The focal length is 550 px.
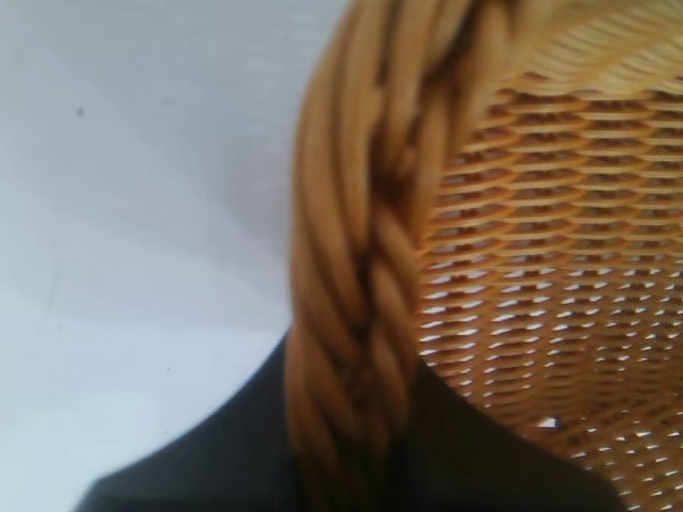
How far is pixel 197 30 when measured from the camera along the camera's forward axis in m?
0.175

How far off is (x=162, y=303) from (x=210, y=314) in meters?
0.018

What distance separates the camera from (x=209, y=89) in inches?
7.19

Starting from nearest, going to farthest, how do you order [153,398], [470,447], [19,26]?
[470,447] → [19,26] → [153,398]

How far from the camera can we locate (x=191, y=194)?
0.636 feet

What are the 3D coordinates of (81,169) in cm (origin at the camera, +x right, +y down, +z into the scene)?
(-8.7, -2.4, 18.1)

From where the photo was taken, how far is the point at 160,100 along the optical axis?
0.180 m

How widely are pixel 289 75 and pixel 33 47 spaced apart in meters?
0.077

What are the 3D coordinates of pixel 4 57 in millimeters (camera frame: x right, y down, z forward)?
(-101, -55, 164)

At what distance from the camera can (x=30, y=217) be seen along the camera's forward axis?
0.600 feet

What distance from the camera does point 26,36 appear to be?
164mm

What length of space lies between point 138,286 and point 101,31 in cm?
8.6

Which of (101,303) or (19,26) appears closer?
(19,26)

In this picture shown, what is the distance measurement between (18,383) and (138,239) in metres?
0.070

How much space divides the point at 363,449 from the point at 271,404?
0.061 ft

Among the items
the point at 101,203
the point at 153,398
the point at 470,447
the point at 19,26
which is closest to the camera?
the point at 470,447

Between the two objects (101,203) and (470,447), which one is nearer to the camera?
(470,447)

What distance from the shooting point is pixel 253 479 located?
58 millimetres

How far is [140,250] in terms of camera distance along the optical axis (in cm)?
19.6

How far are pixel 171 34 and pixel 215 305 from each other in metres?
0.097

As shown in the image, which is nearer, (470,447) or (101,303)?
(470,447)

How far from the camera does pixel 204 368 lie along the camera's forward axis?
0.221 m

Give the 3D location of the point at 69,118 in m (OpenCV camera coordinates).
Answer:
(-0.088, -0.039, 0.175)
